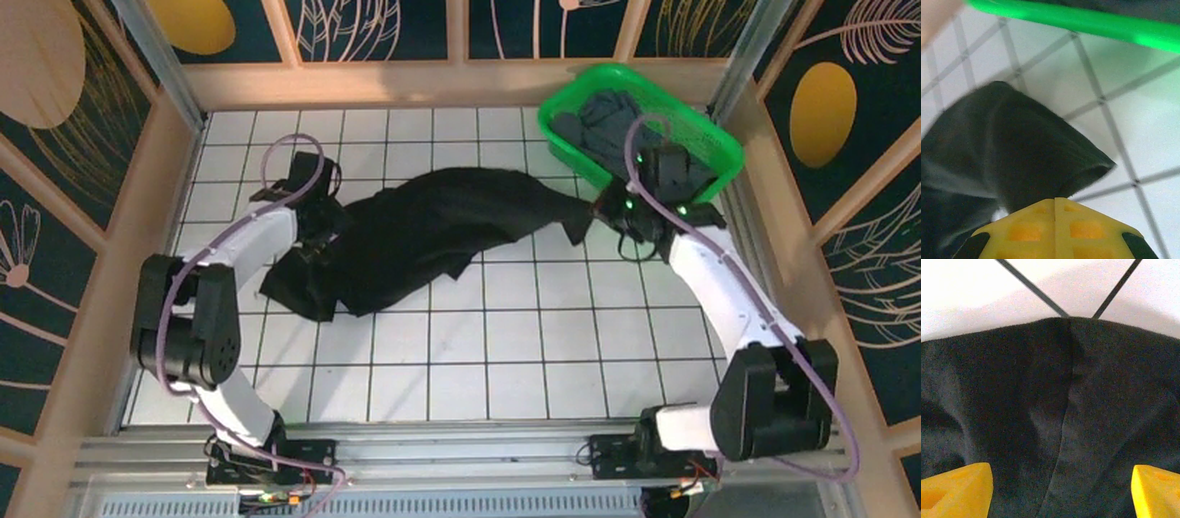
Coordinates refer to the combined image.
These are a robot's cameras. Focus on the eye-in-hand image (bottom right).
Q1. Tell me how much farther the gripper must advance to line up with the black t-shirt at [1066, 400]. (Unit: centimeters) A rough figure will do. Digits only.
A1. 6

